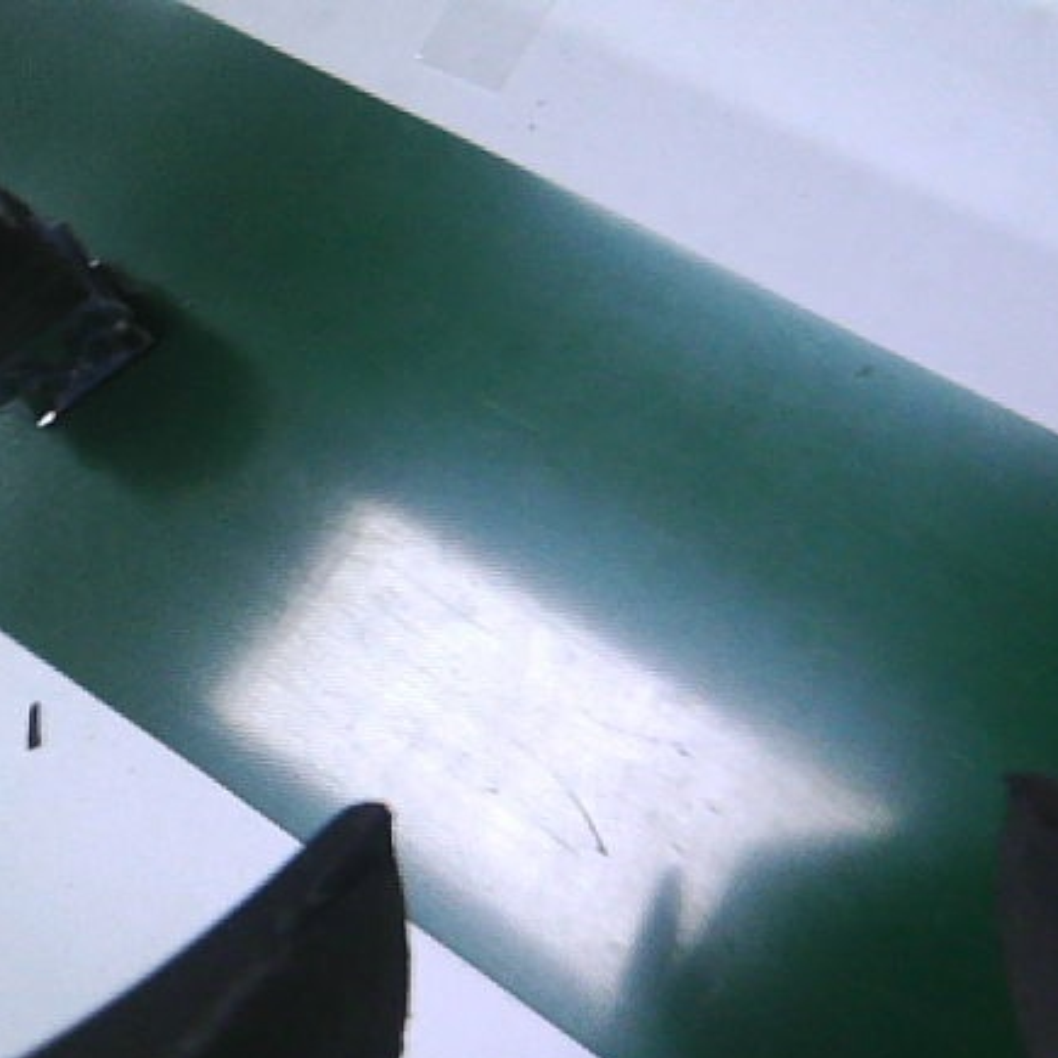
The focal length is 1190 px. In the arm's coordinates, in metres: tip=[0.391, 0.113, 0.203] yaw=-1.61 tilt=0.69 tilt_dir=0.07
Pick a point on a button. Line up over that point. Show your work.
Button: at (3, 302)
Where the gripper would land: (770, 924)
Error right in the image ≈ -0.151 m
Error up in the image ≈ 0.123 m
Image right, in the arm's axes = (cos(yaw), sin(yaw)) = (cos(-1.61), sin(-1.61)) = (-0.039, -0.999)
Image up, in the arm's axes = (-sin(yaw), cos(yaw)) = (0.999, -0.039)
Move = error right × image right + error up × image up = -0.151 × (-0.039, -0.999) + 0.123 × (0.999, -0.039) = (0.129, 0.146) m
New position = tip + move = (0.391, 0.113) + (0.129, 0.146) = (0.520, 0.259) m
Length of the move = √(0.129² + 0.146²) = 0.195 m
Lined up already (within 0.02 m)? 0.195 ≥ 0.02, so no
